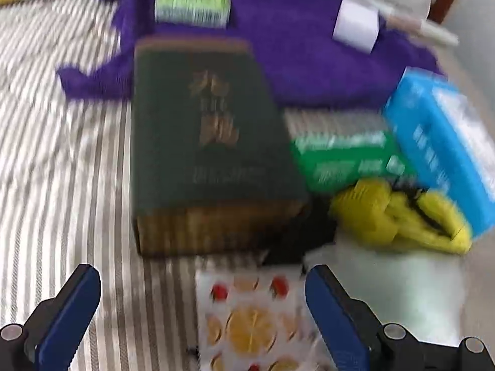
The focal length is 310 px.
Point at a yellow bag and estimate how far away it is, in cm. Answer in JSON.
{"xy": [401, 215], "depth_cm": 16.0}
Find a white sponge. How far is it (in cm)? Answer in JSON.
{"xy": [358, 27], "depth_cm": 28.7}
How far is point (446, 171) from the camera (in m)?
0.191
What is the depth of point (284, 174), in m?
0.134
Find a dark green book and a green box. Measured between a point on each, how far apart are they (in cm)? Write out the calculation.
Dark green book: pixel (209, 144), depth ≈ 13.6 cm
Green box: pixel (350, 154), depth ≈ 22.8 cm
Difference across the image ≈ 11.5 cm
Depth difference = 22.8 - 13.6 = 9.2 cm
Total distance = √(difference across the image² + depth difference²) = √(11.5² + 9.2²) = 14.7 cm
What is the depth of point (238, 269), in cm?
17.3
